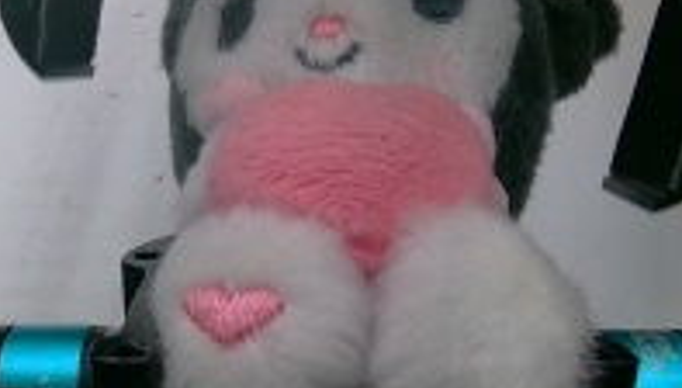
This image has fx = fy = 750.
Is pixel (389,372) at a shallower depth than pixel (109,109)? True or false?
True
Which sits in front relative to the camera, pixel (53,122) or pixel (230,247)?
Pixel (230,247)
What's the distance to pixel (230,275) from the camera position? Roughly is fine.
61 mm
